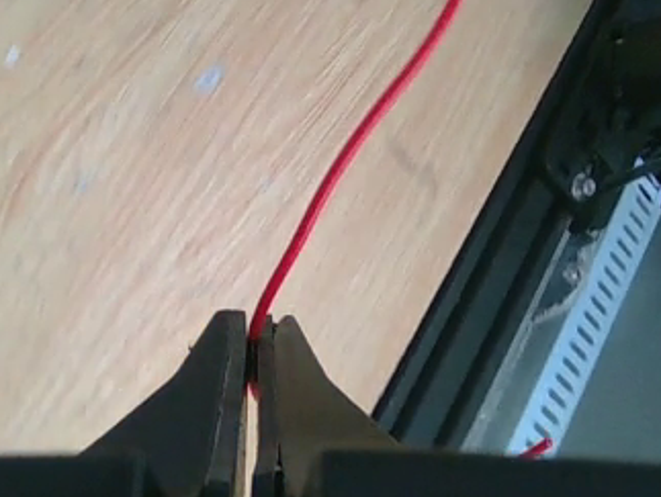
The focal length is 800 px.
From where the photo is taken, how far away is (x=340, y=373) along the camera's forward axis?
392 mm

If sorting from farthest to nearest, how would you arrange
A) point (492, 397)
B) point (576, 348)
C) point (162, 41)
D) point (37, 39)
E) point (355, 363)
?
point (576, 348) → point (492, 397) → point (355, 363) → point (162, 41) → point (37, 39)

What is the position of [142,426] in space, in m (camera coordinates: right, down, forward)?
(-0.021, 0.020, 0.088)

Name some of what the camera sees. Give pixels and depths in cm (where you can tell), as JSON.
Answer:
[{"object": "black frame rail", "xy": [479, 277], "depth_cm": 44.9}, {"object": "red wire", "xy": [395, 86]}]

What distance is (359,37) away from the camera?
1.304 feet

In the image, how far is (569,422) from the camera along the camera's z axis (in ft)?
1.63

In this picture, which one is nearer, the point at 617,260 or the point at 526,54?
the point at 526,54

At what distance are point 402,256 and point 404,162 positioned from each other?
0.05m

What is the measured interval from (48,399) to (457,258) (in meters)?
0.23

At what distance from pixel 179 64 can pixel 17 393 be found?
0.493ft

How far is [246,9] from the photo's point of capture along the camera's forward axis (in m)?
0.36

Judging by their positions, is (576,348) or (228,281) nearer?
(228,281)

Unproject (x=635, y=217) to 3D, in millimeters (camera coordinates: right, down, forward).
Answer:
(194, -20, 534)

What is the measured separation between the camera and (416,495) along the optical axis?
3.3 cm

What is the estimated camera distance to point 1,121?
0.29 meters

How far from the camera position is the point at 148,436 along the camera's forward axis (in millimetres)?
85

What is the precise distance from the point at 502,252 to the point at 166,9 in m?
0.23

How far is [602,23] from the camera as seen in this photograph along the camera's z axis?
0.51 meters
